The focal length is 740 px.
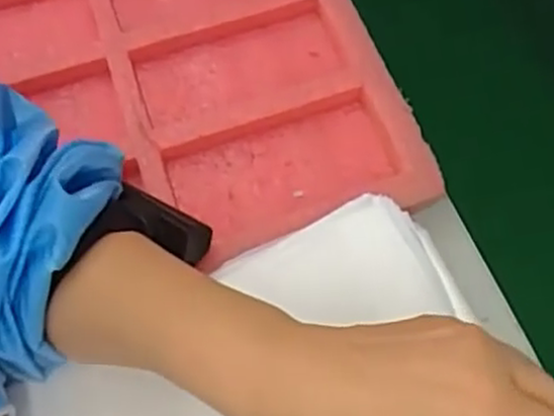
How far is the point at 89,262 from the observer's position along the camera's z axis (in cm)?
35.3

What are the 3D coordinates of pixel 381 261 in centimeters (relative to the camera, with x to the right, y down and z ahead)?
(6.0, 3.0, 43.9)

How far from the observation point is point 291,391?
0.305 metres

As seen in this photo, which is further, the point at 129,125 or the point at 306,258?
the point at 129,125

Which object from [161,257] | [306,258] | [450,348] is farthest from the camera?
[306,258]

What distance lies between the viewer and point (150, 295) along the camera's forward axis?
0.345 metres

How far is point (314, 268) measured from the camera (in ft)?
1.442

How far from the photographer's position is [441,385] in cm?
29.2

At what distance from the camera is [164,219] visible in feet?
1.388

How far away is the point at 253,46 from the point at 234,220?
0.134 metres

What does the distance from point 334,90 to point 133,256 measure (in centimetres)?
19.8

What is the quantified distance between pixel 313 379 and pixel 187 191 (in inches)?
8.08

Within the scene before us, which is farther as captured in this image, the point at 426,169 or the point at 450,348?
the point at 426,169

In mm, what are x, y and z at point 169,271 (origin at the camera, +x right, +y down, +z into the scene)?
(-51, 29, 362)

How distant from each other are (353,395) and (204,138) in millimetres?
230

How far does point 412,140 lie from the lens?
479 mm

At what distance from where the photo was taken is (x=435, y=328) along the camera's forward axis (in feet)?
1.038

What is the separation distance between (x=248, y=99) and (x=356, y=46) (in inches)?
3.55

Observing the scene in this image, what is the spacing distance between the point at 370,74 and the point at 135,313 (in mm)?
244

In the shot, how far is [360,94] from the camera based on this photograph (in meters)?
0.493

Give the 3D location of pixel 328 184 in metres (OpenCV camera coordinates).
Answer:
(0.032, -0.016, 0.479)

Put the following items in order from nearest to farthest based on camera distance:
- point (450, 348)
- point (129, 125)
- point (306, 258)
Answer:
point (450, 348), point (306, 258), point (129, 125)

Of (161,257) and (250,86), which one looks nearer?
(161,257)
